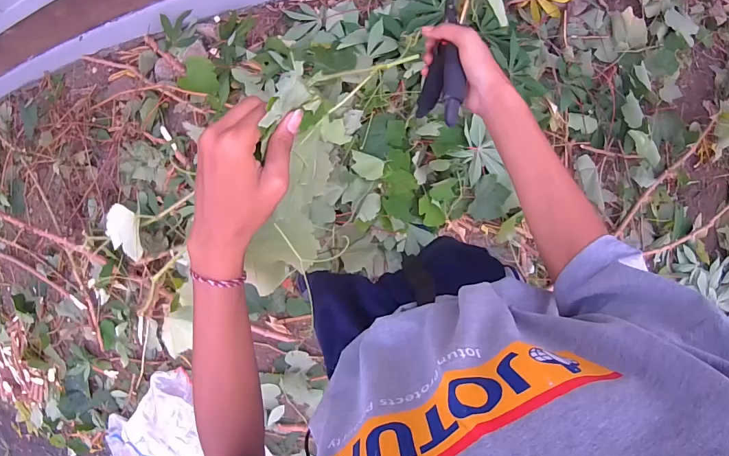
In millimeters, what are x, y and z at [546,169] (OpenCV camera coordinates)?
(184, -56, 397)

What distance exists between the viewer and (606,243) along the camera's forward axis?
0.365 meters

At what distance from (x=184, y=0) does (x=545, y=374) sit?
60.86 inches

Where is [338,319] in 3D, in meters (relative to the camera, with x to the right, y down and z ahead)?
(-0.040, 0.140, 0.633)

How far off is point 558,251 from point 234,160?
1.037ft

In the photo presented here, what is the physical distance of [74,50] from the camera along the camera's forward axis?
135.3cm

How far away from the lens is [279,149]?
0.323 metres

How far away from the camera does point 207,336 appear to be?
342mm

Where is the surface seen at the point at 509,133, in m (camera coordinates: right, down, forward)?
(0.152, -0.096, 0.415)

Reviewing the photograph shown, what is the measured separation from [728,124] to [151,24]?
7.171ft

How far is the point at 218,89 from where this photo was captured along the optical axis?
1.364m

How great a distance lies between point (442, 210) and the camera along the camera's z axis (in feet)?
4.584

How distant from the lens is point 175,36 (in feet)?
4.538

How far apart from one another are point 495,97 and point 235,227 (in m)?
0.291

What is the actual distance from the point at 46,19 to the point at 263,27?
33.88 inches

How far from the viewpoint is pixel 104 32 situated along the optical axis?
127.5 cm

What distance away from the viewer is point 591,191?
51.28 inches
